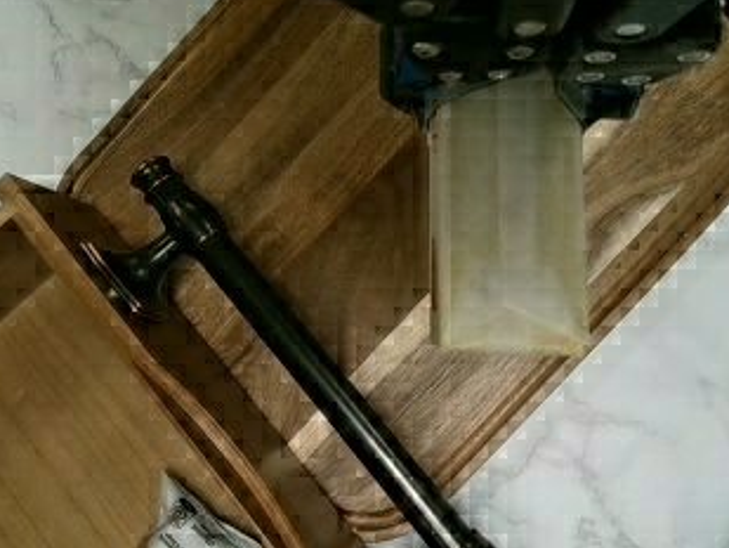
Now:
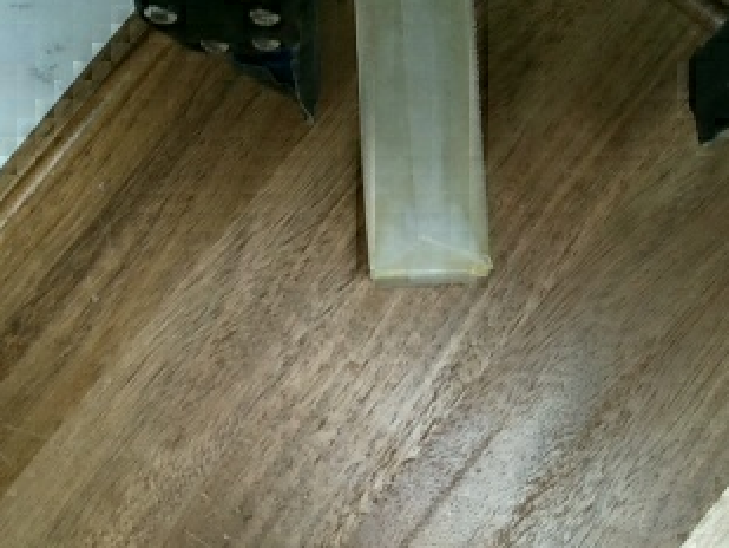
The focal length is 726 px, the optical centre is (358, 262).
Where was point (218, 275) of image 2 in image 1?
[335, 34]
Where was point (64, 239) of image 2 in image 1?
[262, 17]
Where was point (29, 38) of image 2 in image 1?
out of view
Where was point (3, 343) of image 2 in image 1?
[231, 64]
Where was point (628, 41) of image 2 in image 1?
out of view
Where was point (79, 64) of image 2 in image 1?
out of view
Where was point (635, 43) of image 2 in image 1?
out of view
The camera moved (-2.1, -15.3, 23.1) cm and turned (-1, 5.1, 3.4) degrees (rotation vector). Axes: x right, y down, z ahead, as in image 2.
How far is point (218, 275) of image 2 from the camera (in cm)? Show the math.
Same point in image 1: (335, 34)
Lens distortion: small
With the camera's turn undone = (335, 34) rotated by (1, -5.1, -3.4) degrees = (256, 22)
Disparity in y = 22 - 275 = -253 px
Pixels from centre = 22 - 262 = -240 px
Depth = (focal length * move down - pixels from centre * move ahead) / disparity = (726 * (-15.3) - (-240) * 23.1) / (-253) = (-11107.8 - (-5544)) / (-253) = -5563.8 / (-253) = 22.0 cm
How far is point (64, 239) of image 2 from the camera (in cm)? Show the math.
Same point in image 1: (262, 17)
Lens distortion: small
With the camera's turn undone = (262, 17) rotated by (1, -5.1, -3.4) degrees = (179, 7)
Disparity in y = 7 - 239 = -232 px
Pixels from centre = 7 - 262 = -255 px
Depth = (focal length * move down - pixels from centre * move ahead) / disparity = (726 * (-15.3) - (-255) * 23.1) / (-232) = (-11107.8 - (-5890.5)) / (-232) = -5217.3 / (-232) = 22.5 cm
